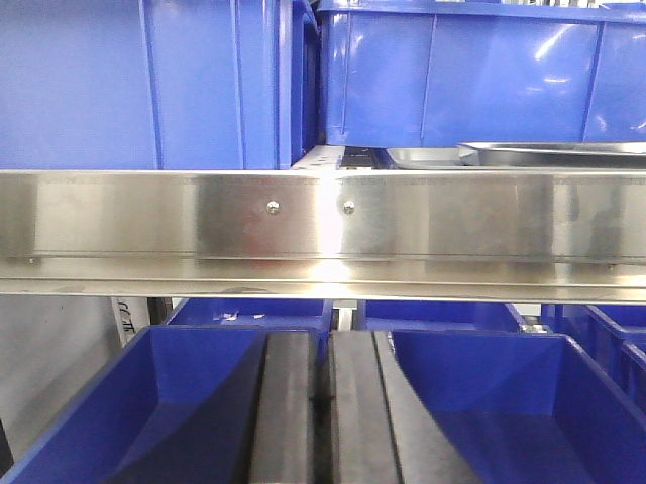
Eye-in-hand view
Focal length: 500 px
Query: Where along the depth axis is point <397, 257>, counting from the camera?
Result: 36.1 centimeters.
Query: Can you see whether point <601, 288> or point <184, 450> is farther from the camera?
Result: Point <601, 288>.
Query: What's the depth to point <139, 264>?
Result: 36.8 centimeters.
Query: I'd like to know which is nearer the camera: point <472, 55> or point <289, 248>.
Result: Point <289, 248>.
Query: Report the depth value at point <25, 277>.
Result: 37.9 centimeters.
